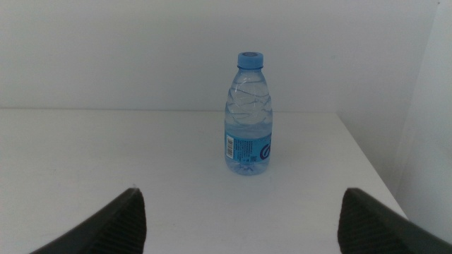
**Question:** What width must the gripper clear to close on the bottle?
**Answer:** About 6.2 centimetres, judging by the image.

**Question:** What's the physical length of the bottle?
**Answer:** I make the bottle about 16.5 centimetres.

